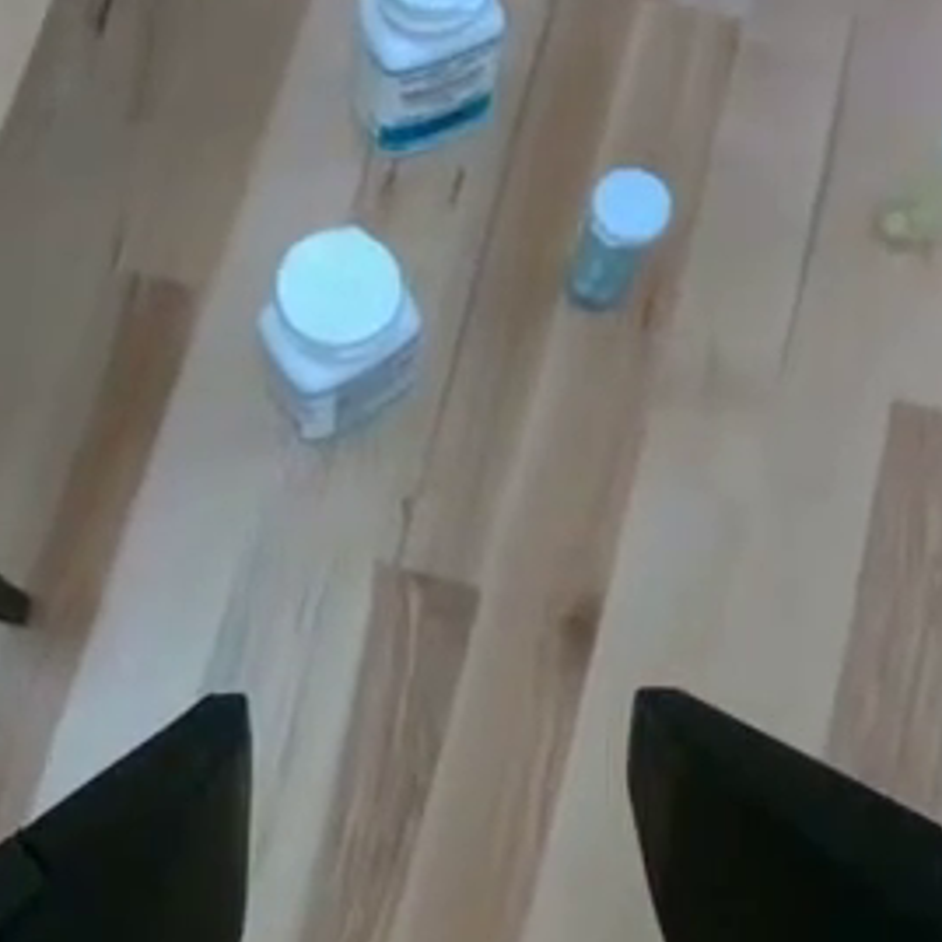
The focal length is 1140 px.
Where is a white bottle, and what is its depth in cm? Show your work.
Pixel: (432, 12)
Edges: (358, 31), (502, 31)
Size in the image = 502 - 358 = 144 px
True size ≈ 5.1 cm
Distance from the camera = focal length * true size / size in the image = 1140 * 5.1 / 144 = 40.4 cm
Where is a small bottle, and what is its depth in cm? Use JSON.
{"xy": [632, 204], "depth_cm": 38.2}
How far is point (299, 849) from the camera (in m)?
0.40
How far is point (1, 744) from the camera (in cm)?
40.4
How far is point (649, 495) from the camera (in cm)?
42.4
